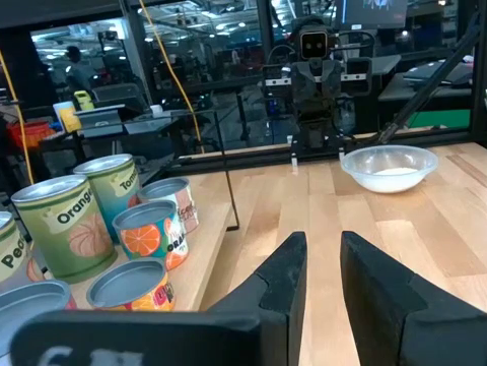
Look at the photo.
Estimate the gripper-frame move that brings the fingertips to the inner shelf can at (x=0, y=267).
Answer:
left by 23.6 cm; down by 9.0 cm; forward by 11.8 cm
Would the gripper have to move left or right to meet the silver-topped can at (x=171, y=189)?
Answer:
left
Is the colourful can at (x=147, y=224) at a distance of less than 50 cm from the tips of the gripper fingers?
Answer:
yes
How far forward of the tool tip is the silver-topped can at (x=171, y=189), along the tool axis?
Answer:
28.9 cm
